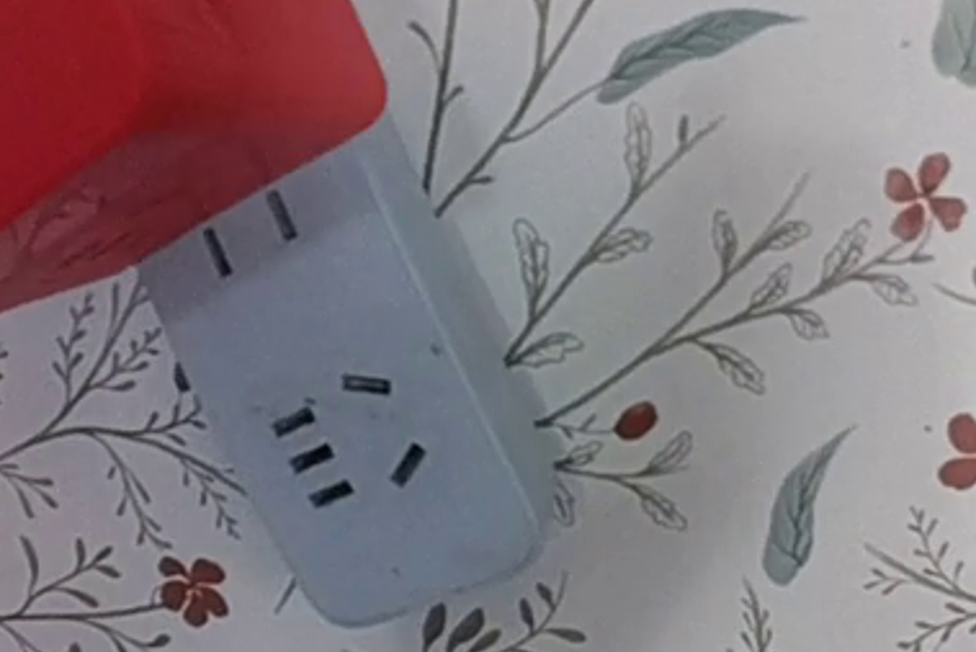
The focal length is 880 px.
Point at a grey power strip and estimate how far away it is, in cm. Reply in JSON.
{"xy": [346, 444], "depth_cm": 12.9}
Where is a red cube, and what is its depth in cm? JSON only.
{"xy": [37, 19], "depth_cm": 5.9}
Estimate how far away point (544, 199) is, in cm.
14.5
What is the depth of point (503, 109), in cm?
14.2
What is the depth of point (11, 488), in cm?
17.0
